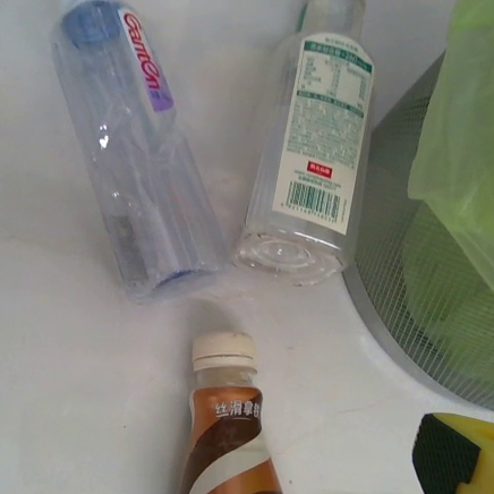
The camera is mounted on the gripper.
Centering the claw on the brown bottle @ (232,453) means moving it 1.9 cm right and 8.5 cm down.
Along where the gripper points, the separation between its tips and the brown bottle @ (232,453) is 7.3 cm.
